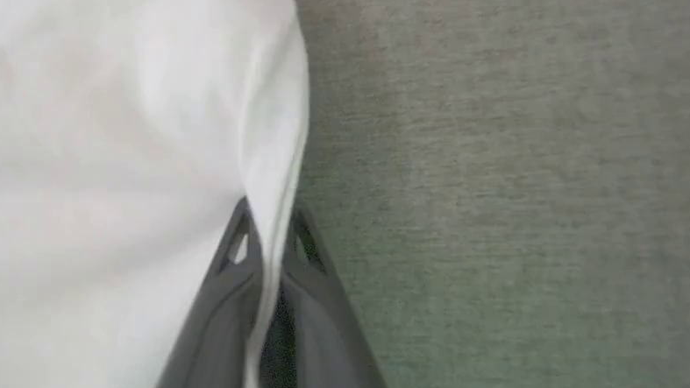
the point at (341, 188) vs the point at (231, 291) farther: The point at (341, 188).
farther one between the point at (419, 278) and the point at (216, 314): The point at (419, 278).
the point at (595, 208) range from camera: 111 millimeters.
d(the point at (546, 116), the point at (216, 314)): 91 millimeters.
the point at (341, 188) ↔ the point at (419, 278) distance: 30 millimeters.
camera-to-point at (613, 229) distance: 111 millimeters.
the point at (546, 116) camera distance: 113 millimeters.
